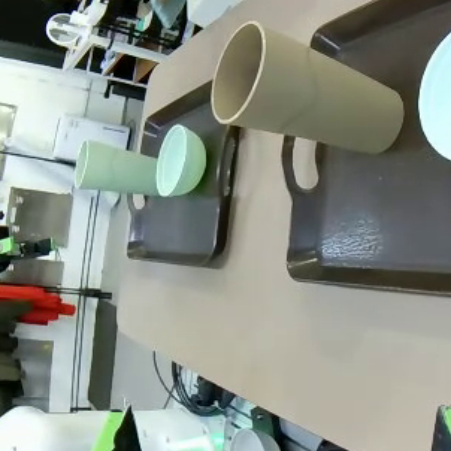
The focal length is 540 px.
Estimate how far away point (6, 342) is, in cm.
403.5
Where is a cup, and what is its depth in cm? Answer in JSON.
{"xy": [274, 85], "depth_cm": 39.1}
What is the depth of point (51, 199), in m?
4.196
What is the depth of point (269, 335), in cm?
64.4
